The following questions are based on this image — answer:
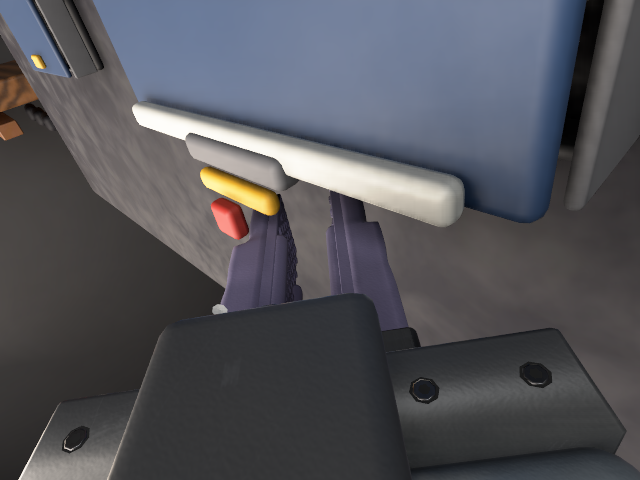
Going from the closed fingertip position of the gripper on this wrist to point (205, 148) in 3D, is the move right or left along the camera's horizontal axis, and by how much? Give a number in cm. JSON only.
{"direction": "left", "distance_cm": 3.4}

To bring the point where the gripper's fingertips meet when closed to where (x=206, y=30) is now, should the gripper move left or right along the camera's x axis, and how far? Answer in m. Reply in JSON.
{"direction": "left", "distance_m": 0.029}

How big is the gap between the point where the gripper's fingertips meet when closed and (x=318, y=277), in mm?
135

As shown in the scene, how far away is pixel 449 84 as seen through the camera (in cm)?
7.0

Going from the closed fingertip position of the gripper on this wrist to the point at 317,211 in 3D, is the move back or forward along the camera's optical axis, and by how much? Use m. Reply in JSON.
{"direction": "forward", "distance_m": 0.084}

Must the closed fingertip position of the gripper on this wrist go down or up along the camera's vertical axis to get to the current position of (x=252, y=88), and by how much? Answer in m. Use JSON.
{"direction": "up", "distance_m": 0.034}

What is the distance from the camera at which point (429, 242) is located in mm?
187

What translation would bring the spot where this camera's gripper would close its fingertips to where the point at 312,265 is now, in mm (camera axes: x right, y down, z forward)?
(-2, 26, 127)

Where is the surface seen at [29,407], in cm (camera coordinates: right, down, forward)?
(-139.0, 80.1, 192.7)

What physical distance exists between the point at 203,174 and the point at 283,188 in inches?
1.63

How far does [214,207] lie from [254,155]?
0.027 meters

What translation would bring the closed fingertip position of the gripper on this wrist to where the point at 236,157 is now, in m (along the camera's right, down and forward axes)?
(-0.021, -0.016, -0.040)

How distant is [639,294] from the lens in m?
0.130

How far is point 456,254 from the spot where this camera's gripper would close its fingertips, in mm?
68

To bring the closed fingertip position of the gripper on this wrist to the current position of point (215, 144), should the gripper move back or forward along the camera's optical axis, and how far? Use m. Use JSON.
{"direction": "back", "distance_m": 0.032}

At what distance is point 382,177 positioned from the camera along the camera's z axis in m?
0.083

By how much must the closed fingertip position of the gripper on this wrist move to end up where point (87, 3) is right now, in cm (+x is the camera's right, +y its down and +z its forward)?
(-18.2, -18.0, 16.2)

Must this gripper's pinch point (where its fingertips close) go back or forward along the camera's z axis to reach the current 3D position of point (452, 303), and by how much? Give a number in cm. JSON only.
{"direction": "forward", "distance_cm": 4.0}

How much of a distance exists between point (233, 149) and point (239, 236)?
0.092 ft

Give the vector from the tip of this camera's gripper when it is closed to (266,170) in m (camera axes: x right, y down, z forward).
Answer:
(-0.011, -0.010, -0.049)
